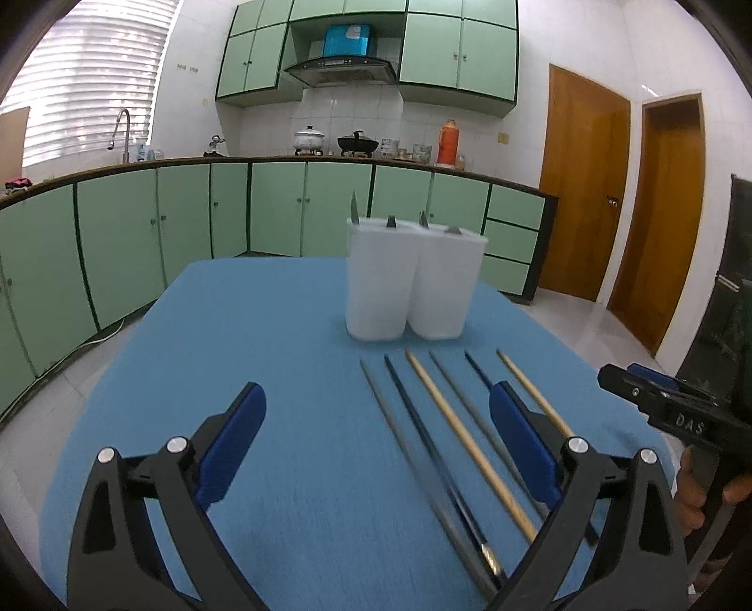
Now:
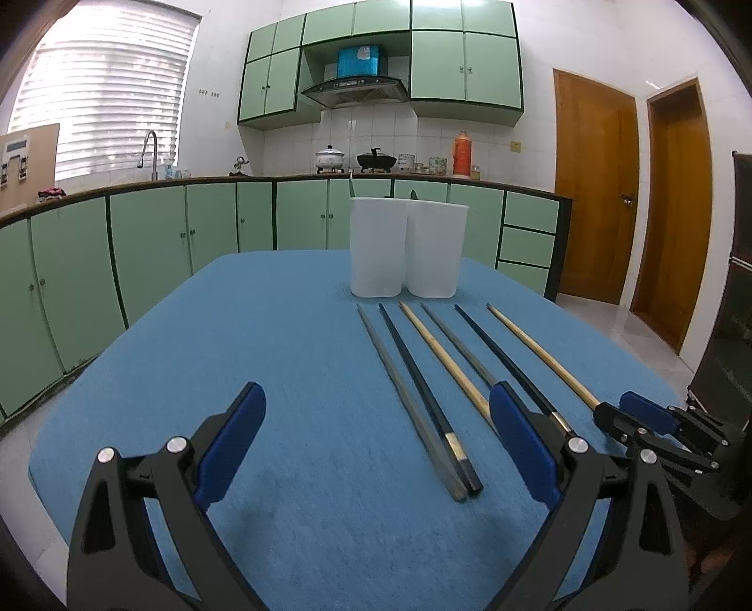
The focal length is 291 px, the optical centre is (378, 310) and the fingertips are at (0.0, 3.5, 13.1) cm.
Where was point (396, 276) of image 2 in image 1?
[401, 315]
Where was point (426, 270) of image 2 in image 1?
[433, 309]
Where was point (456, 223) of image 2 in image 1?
[470, 260]
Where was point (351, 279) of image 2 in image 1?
[347, 314]
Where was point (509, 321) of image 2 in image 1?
[521, 373]
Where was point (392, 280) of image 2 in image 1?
[396, 320]
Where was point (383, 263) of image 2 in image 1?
[387, 302]
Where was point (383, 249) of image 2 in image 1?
[388, 287]
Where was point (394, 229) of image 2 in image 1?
[402, 266]
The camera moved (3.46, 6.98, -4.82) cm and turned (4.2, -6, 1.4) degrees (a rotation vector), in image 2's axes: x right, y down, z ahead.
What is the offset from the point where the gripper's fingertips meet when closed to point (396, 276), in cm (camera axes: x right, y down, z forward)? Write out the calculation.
Same point in image 1: (401, 315)
Lens distortion: small
With the camera's turn undone = (401, 315) rotated by (-4.2, 6, -1.4) degrees = (433, 336)
Parallax in y = 336 − 276 = 60 px
Pixels from centre = 336 − 310 = 26 px
Depth = (focal length × move down − pixels from centre × move ahead) ÷ parallax = (291 × 6.98 − 26 × (-4.82)) ÷ 60 = (2031.18 − (-125.32)) ÷ 60 = 2156.5 ÷ 60 = 35.9 cm
Right of the camera = (x − centre x) × depth ÷ focal length = (396 − 378) × 35.9 ÷ 291 = 2.2 cm
Down from the camera = (y − centre y) × depth ÷ focal length = (276 − 310) × 35.9 ÷ 291 = -4.2 cm
Offset = (right, down, depth) − fingertips = (2.2, -4.2, 35.9) − (0.0, 3.5, 13.1) = (2.2, -7.7, 22.8) cm
Is that point where the fingertips would close? no
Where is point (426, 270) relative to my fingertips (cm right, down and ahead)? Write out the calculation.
Same point in image 1: (433, 309)
Lens distortion: small
With the camera's turn undone = (433, 309) rotated by (-4.2, 6, -1.4) degrees = (466, 329)
Parallax in y = 329 − 270 = 59 px
Pixels from centre = 329 − 310 = 19 px
Depth = (focal length × move down − pixels from centre × move ahead) ÷ parallax = (291 × 6.98 − 19 × (-4.82)) ÷ 59 = (2031.18 − (-91.58)) ÷ 59 = 2122.76 ÷ 59 = 36.0 cm
Right of the camera = (x − centre x) × depth ÷ focal length = (426 − 378) × 36.0 ÷ 291 = 5.9 cm
Down from the camera = (y − centre y) × depth ÷ focal length = (270 − 310) × 36.0 ÷ 291 = -4.9 cm
Offset = (right, down, depth) − fingertips = (5.9, -4.9, 36.0) − (0.0, 3.5, 13.1) = (5.9, -8.4, 22.9) cm
Is that point where the fingertips would close? no
